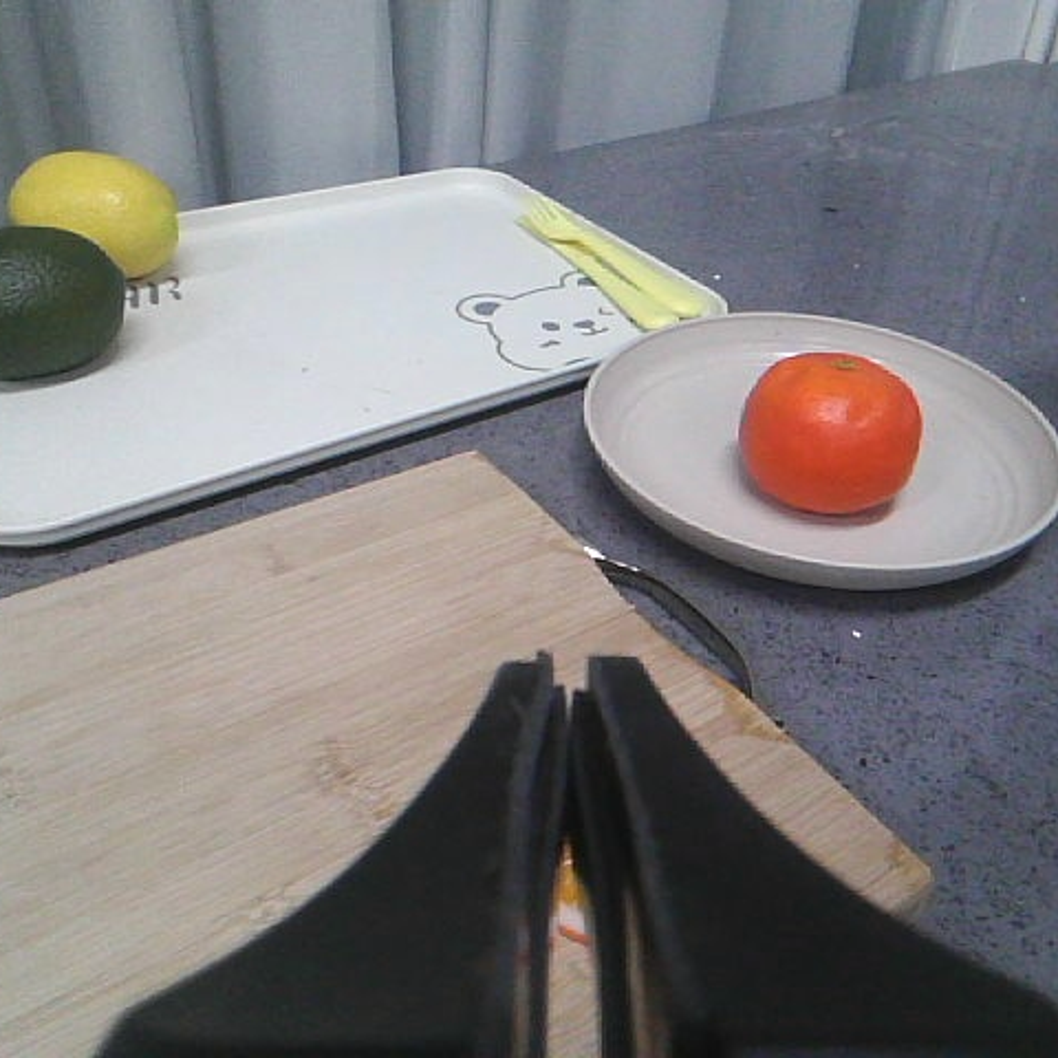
Prompt: I need the orange seen at (834, 424) at the cutting board seen at (128, 759). Do I move it left or right in the picture?
Response: left

Prompt: one word, left or right: which side of the cutting board seen at (128, 759) is the plate seen at (990, 483) on in the picture?
Response: right

Prompt: Direction in the image for moving the plate seen at (990, 483) to the cutting board seen at (128, 759)? Answer up or down.
Response: down

Prompt: Say whether the cutting board seen at (128, 759) appears up or down from the orange seen at (834, 424) in the image.
Response: down

Prompt: How does the cutting board seen at (128, 759) compare with the plate seen at (990, 483) in distance from the camera? Answer closer or farther.
Response: closer

